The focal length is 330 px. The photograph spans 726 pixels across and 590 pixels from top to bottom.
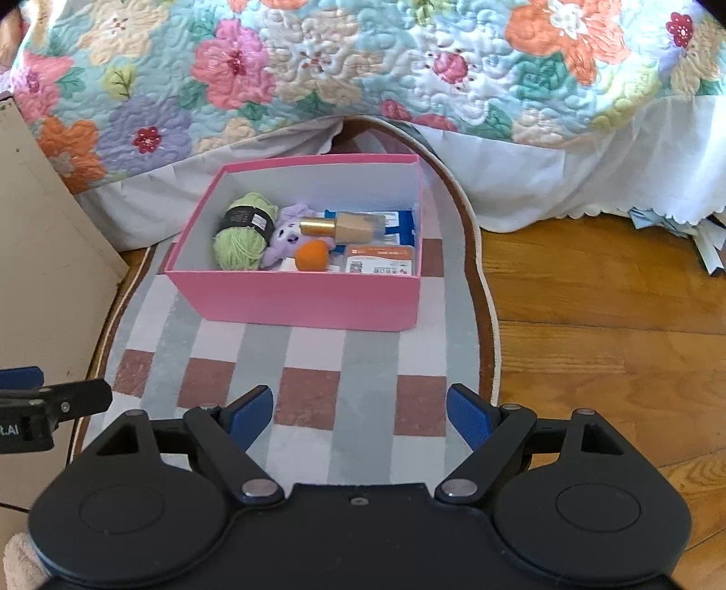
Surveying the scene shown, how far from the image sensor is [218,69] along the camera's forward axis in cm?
36.8

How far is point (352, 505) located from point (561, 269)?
0.486 m

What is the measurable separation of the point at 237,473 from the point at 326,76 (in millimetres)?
429

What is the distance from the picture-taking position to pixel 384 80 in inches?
12.79

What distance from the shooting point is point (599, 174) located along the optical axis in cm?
36.9

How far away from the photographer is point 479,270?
1.414 ft

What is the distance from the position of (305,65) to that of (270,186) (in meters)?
0.189

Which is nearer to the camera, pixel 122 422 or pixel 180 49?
pixel 122 422

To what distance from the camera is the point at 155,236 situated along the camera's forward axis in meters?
0.508

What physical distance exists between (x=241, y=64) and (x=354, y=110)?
0.177 metres

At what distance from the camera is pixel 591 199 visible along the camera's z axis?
0.433 meters

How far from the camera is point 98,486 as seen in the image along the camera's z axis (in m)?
0.046

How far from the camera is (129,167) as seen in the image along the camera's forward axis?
1.362 feet

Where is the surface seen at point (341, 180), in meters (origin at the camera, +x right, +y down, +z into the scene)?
(-0.023, -0.186, 0.444)

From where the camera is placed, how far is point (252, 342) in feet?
1.330

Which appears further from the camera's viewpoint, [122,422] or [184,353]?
[184,353]

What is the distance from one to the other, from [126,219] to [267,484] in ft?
1.961

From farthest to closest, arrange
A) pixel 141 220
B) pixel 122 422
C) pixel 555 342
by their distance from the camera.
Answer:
pixel 141 220
pixel 555 342
pixel 122 422

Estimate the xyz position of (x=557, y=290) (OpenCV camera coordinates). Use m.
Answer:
(0.276, -0.033, 0.410)

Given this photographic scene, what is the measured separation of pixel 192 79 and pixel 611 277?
2.315ft

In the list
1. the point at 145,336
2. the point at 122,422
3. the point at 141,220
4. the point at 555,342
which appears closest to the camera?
the point at 122,422

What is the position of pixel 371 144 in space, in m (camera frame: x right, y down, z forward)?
(0.020, -0.266, 0.484)
